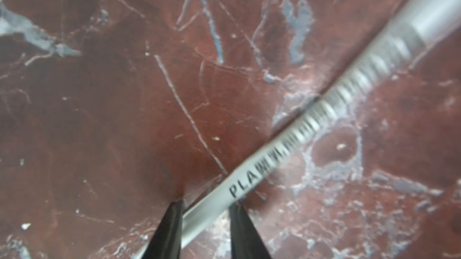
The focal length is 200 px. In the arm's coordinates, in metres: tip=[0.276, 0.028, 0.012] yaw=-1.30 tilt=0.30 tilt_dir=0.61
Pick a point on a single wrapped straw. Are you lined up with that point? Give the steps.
Single wrapped straw: at (322, 110)
Where the gripper would land: (205, 209)
Gap right in the picture: about 0.050 m
Gap up in the picture: about 0.048 m
Picture right, in the arm's axes = (cos(yaw), sin(yaw)) = (cos(-1.30), sin(-1.30)) = (0.267, -0.964)
Picture up, in the arm's axes = (-sin(yaw), cos(yaw)) = (0.964, 0.267)
Move = gap right * picture right + gap up * picture up = 0.050 * (0.267, -0.964) + 0.048 * (0.964, 0.267) = (0.060, -0.035) m
Goal = tip + move = (0.276, 0.028) + (0.060, -0.035) = (0.336, -0.007) m
Length of the move = sqrt(0.060^2 + (-0.035)^2) = 0.069 m
Lined up (within 0.02 m)? 0.069 >= 0.02, so no
